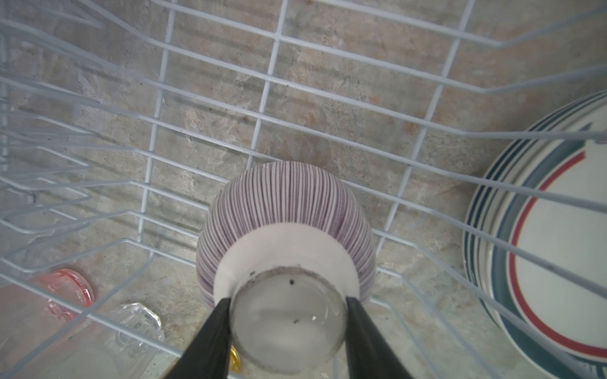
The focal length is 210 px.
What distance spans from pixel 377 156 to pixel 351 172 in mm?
23

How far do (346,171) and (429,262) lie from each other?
100 millimetres

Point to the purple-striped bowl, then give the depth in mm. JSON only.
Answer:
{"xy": [289, 203], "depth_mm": 100}

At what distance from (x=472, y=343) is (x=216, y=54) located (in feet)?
1.045

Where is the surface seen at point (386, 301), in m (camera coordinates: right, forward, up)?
(0.089, 0.190, -0.094)

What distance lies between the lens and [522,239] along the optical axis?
0.136 meters

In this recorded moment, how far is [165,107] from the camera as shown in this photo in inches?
7.46

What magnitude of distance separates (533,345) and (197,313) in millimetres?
270

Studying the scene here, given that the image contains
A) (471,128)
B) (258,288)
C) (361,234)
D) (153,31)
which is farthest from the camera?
(153,31)

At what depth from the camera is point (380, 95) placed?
163 mm

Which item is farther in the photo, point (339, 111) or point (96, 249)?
point (96, 249)

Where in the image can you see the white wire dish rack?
[269,82]

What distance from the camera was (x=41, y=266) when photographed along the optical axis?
0.232 metres

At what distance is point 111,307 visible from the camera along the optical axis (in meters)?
0.238

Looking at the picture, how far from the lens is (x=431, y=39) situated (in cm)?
15.2

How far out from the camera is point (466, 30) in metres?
0.149

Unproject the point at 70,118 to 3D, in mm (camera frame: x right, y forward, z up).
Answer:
(-209, 205, 64)

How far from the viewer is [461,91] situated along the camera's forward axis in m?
0.155

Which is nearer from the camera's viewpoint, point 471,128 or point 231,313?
point 231,313
